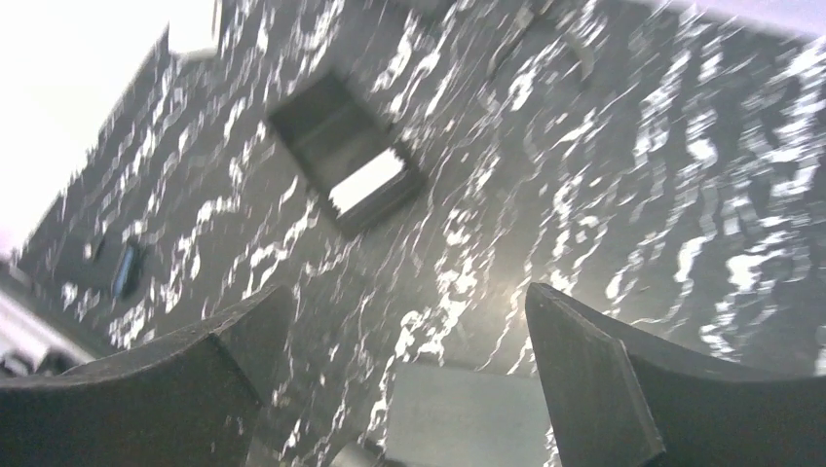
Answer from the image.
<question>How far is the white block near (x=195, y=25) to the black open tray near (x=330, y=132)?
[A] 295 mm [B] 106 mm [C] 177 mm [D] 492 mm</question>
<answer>A</answer>
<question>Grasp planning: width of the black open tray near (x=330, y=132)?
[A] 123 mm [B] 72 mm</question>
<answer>A</answer>
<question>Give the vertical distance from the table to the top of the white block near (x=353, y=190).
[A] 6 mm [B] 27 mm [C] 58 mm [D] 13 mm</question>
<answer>C</answer>
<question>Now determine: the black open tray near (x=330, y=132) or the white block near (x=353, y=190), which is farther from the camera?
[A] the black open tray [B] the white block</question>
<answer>A</answer>
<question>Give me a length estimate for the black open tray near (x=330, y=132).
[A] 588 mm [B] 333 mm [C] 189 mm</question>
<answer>C</answer>
